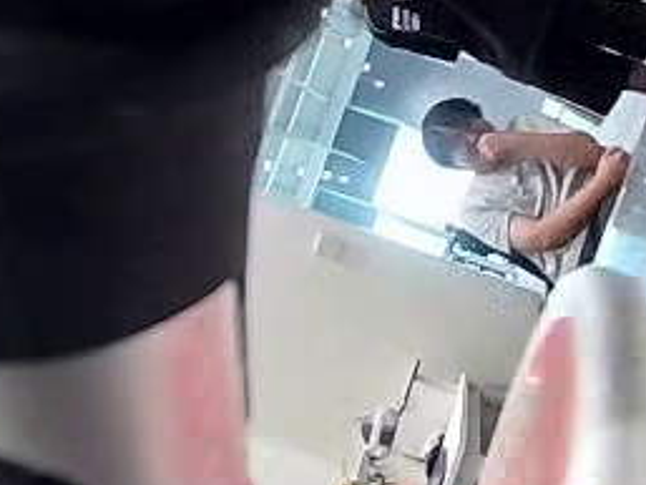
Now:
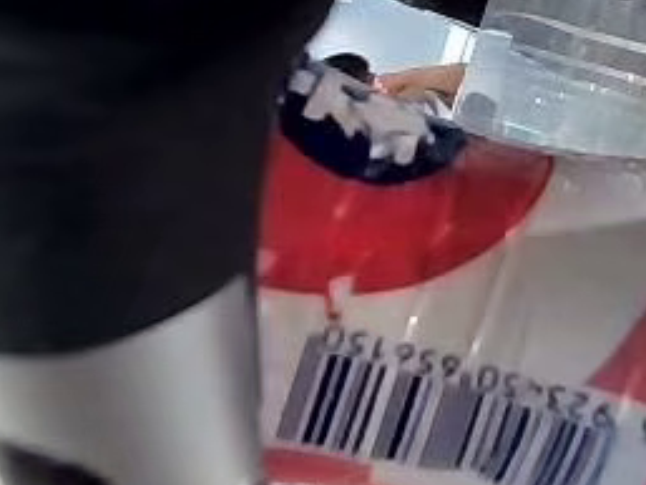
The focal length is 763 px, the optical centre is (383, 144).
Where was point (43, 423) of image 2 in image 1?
on the gripper
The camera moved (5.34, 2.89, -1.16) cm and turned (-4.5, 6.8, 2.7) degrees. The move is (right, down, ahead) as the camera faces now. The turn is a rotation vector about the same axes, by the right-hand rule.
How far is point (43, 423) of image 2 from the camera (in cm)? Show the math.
Match in image 1: it moves with the camera, so can't triangulate
Depth ~ 6.7 cm
